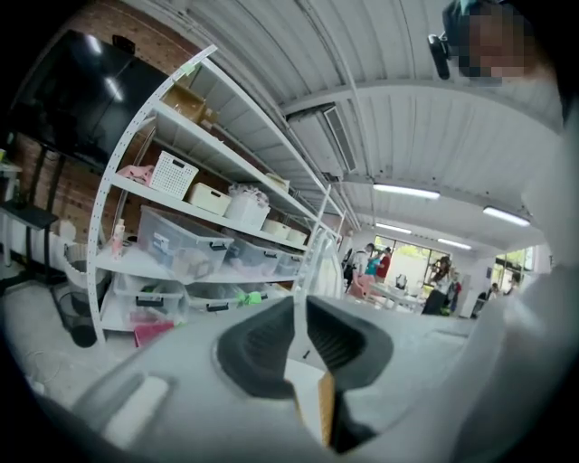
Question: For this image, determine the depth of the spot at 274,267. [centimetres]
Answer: 135.5 centimetres

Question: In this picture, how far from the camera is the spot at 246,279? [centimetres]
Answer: 110.3 centimetres

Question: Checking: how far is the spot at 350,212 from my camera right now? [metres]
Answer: 4.020 metres

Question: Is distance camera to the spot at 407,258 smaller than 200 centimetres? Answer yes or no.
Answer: no

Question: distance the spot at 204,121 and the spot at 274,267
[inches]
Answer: 54.2 inches

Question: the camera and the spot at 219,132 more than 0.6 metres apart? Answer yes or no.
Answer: yes

